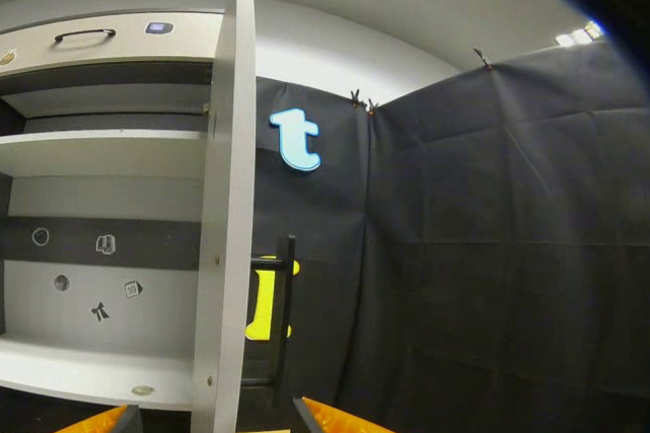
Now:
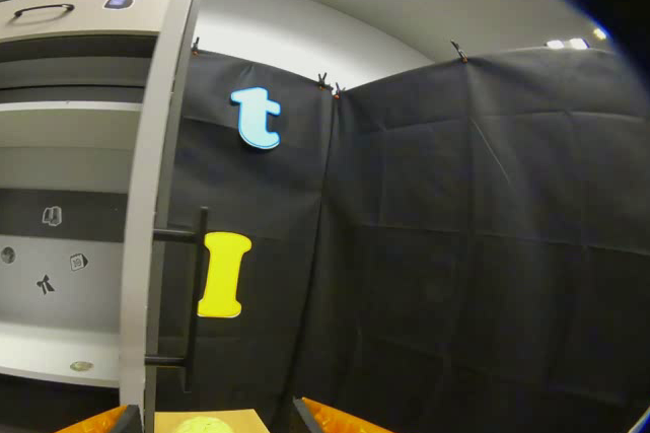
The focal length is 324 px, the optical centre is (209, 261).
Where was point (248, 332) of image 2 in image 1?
[299, 353]
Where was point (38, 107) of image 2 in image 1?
[92, 138]
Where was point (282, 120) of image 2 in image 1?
[321, 140]
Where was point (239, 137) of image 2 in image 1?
[282, 160]
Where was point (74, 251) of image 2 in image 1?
[128, 279]
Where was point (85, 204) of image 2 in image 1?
[138, 232]
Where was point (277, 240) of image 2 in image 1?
[324, 262]
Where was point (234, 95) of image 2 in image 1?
[273, 118]
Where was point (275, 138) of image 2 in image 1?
[316, 159]
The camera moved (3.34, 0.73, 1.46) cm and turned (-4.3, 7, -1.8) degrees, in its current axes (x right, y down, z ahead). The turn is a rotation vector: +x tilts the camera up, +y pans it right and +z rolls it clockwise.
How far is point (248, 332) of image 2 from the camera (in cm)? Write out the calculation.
In image 1: (299, 353)
Lens distortion: too large to triangulate
Depth by eye ~ 107.5 cm
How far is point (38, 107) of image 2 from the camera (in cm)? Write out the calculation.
In image 1: (92, 138)
Lens distortion: too large to triangulate
Depth by eye ~ 39.5 cm
